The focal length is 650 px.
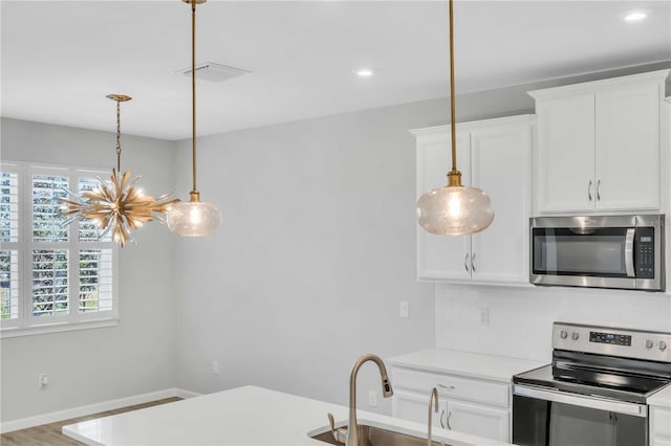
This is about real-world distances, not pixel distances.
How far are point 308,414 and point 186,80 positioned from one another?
7.34 ft

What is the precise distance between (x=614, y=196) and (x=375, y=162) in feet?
6.16

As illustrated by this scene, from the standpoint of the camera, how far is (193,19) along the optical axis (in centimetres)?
246

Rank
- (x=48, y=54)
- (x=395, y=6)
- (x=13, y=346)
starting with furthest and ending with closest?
1. (x=13, y=346)
2. (x=48, y=54)
3. (x=395, y=6)

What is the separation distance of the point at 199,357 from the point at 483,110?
3619 millimetres

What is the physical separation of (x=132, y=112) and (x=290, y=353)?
230 cm

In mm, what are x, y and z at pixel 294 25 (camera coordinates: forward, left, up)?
(2941, 188, 898)

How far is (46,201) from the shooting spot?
5.50 meters

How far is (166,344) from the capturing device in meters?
6.38

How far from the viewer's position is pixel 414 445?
2424 mm

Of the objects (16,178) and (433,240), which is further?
(16,178)

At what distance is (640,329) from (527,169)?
3.50 feet

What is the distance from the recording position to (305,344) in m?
5.24

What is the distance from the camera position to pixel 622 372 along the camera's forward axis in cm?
352

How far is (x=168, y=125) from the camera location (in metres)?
5.55

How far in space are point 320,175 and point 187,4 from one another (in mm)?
2581

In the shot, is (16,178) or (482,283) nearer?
(482,283)

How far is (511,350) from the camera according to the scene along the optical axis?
405 cm

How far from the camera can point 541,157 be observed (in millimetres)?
3561

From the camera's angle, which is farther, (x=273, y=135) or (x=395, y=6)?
(x=273, y=135)

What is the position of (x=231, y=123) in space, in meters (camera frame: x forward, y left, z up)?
(5.46, 0.88, 0.85)

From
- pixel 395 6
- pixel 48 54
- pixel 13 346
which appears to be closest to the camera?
pixel 395 6

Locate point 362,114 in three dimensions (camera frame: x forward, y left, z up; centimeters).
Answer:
(486, -20, 81)
